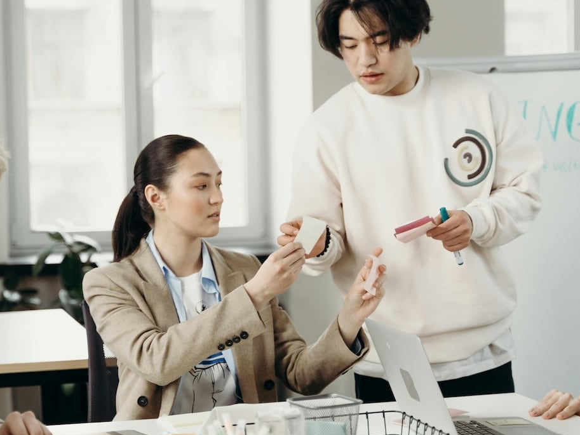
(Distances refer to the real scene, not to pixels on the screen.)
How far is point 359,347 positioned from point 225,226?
267cm

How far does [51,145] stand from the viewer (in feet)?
14.2

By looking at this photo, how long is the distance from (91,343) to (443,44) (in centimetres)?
264

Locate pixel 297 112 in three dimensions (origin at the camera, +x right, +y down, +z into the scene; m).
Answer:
(0.04, -0.51, 4.11)

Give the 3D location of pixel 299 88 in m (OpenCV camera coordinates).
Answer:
(0.05, -0.62, 4.08)

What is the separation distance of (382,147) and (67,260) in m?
2.16

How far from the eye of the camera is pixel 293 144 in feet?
13.8

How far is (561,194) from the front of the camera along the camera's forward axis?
3.56 m

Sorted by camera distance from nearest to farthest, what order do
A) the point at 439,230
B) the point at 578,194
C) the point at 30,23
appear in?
the point at 439,230, the point at 578,194, the point at 30,23

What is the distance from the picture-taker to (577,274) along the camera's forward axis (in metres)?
3.56

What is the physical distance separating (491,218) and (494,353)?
1.14 ft

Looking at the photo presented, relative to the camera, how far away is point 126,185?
4436 mm

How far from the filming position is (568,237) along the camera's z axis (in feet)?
11.7

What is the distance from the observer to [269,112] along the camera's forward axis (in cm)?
457

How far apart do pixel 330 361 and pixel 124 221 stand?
0.66 m

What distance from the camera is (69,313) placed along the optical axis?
383cm

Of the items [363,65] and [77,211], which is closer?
[363,65]

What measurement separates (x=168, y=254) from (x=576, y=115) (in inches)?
83.6

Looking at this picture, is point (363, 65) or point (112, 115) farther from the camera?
point (112, 115)

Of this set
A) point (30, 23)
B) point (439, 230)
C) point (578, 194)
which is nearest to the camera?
point (439, 230)

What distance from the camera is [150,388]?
1948 mm

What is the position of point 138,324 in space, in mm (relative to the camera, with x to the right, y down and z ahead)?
(-352, 249, 1955)

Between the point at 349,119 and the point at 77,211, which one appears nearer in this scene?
the point at 349,119
